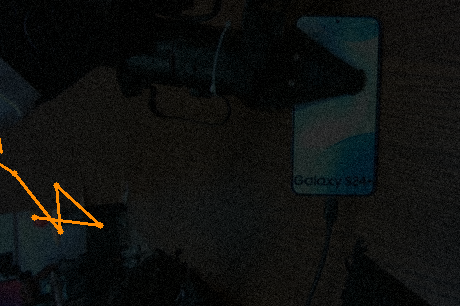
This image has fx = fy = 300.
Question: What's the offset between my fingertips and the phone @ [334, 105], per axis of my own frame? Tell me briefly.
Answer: You'd move 6.0 centimeters to the right, 0.5 centimeters up and 18.7 centimeters forward.

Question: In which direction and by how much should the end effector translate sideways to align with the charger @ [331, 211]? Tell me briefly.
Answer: Looks like 6.1 centimeters to the right.

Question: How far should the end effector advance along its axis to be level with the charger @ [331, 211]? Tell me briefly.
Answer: It's 16.3 centimeters.

